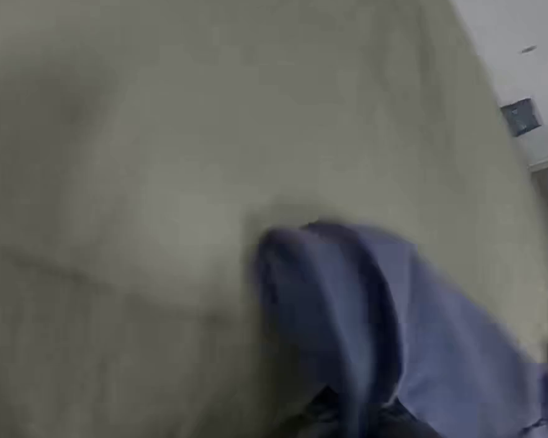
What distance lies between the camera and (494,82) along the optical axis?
1.072m

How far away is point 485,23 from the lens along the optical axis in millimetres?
901

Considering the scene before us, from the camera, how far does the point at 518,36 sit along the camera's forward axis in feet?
2.906

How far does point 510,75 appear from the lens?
1.022 m

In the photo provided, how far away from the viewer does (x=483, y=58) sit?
3.307 feet

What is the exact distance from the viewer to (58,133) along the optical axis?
0.077 metres
